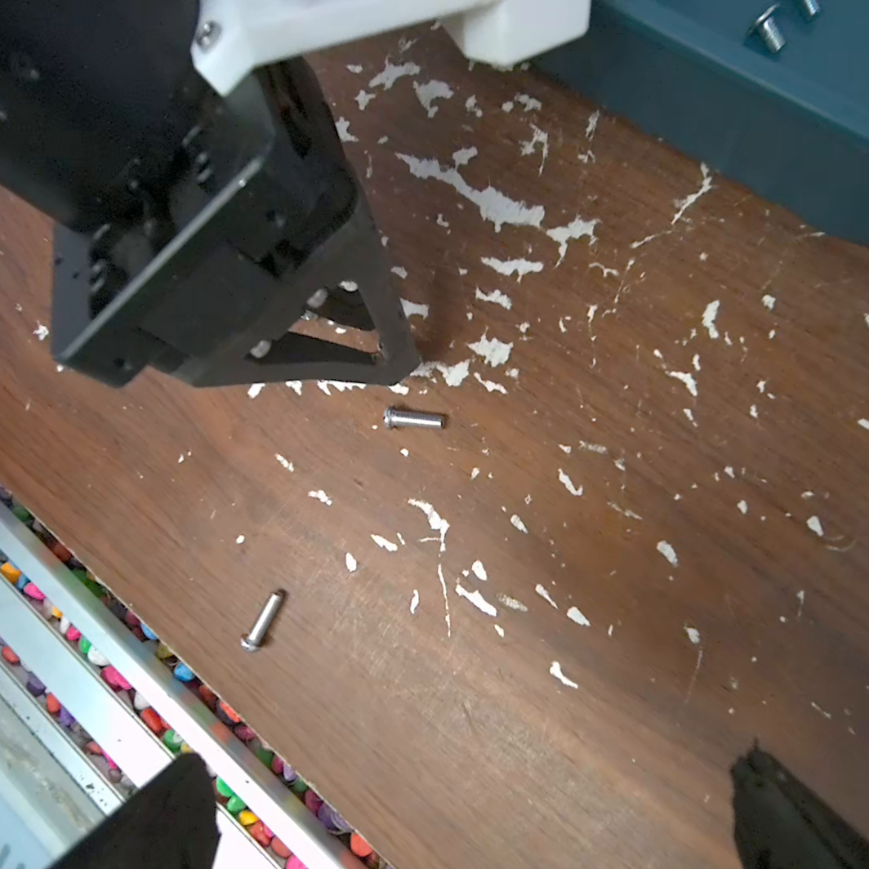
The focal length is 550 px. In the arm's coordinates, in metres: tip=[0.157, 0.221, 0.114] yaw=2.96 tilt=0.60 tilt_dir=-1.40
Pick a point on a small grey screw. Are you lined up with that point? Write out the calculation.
Small grey screw: pixel (770, 35)
Spot straight below the gripper: (538, 655)
Gap right in the image ~ 0.082 m
Gap up in the image ~ 0.205 m
Image right, in the arm's axes = (cos(yaw), sin(yaw)) = (cos(2.96), sin(2.96)) = (-0.984, 0.181)
Image up, in the arm's axes = (-sin(yaw), cos(yaw)) = (-0.181, -0.984)
Move = gap right * image right + gap up * image up = 0.082 * (-0.984, 0.181) + 0.205 * (-0.181, -0.984) = (-0.118, -0.187) m
Target = tip + move = (0.157, 0.221) + (-0.118, -0.187) = (0.039, 0.034) m
Distance to move = sqrt((-0.118)**2 + (-0.187)**2) = 0.221 m
Lined up (within 0.02 m)? 0.221 >= 0.02, so no
